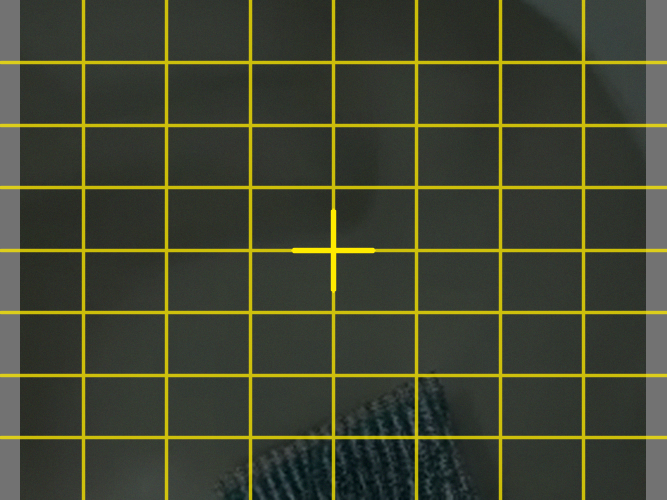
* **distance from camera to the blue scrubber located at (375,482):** 98 millimetres
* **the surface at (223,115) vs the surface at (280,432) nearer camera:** the surface at (280,432)
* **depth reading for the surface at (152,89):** 145 millimetres
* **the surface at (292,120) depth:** 152 millimetres
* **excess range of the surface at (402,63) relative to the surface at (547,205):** 24 millimetres
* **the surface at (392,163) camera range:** 147 millimetres
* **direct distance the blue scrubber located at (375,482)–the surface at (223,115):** 152 millimetres
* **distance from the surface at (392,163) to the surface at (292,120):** 44 millimetres
